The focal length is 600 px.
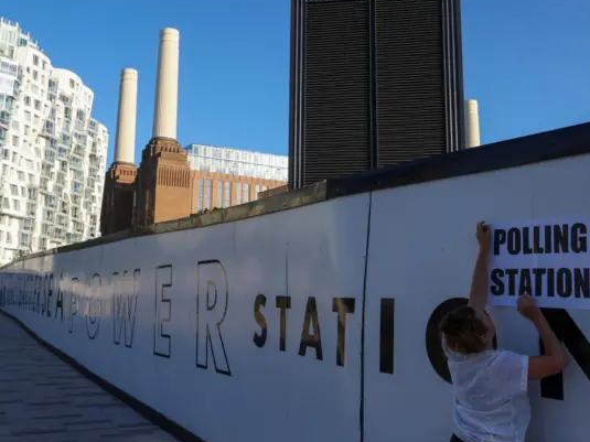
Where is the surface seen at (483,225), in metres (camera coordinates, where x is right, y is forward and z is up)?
(0.89, 2.80, -0.02)

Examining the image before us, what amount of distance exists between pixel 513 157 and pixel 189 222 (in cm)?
418

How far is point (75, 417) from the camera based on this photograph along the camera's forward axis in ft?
23.4

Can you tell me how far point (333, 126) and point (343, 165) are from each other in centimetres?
58

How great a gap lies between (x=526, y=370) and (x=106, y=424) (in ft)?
18.5

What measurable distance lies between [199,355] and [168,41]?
45.7m

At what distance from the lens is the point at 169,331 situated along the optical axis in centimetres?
665

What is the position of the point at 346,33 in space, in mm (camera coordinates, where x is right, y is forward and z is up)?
(776, 8896, 2805)

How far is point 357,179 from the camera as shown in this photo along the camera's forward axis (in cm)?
380

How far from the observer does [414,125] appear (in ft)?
27.0

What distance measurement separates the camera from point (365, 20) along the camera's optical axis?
8.99 m

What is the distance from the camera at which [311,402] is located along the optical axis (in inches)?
158

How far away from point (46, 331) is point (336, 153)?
374 inches

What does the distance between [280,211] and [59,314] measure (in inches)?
387

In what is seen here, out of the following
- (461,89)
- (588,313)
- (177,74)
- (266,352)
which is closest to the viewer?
(588,313)

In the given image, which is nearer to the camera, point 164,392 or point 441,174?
point 441,174

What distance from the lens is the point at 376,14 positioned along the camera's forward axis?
890cm

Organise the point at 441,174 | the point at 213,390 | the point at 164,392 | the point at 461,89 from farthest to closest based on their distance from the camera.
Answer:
the point at 461,89 → the point at 164,392 → the point at 213,390 → the point at 441,174

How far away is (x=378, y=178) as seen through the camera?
362 cm

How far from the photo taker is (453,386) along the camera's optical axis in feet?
8.29

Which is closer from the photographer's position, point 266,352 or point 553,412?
point 553,412

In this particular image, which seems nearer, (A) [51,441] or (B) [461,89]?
(A) [51,441]

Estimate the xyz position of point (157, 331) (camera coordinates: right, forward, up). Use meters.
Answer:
(-1.60, 7.00, -1.28)
